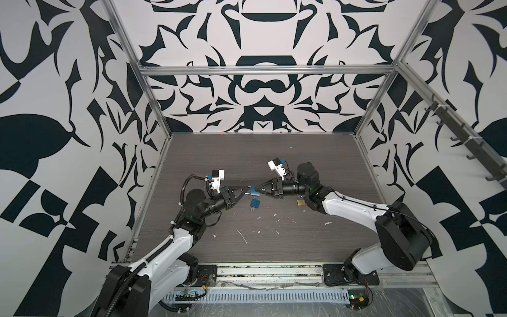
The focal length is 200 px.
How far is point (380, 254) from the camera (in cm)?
52.5
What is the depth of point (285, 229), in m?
0.877
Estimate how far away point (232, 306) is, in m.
0.698
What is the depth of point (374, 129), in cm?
114.3
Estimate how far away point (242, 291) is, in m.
0.726
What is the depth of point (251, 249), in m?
0.821
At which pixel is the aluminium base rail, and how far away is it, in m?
(229, 276), 0.766 m
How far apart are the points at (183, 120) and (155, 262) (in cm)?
88.7
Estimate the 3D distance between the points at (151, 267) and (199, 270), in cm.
35.3
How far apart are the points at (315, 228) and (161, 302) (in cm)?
64.9
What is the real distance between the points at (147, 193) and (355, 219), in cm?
96.3
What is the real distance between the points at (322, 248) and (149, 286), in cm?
65.4
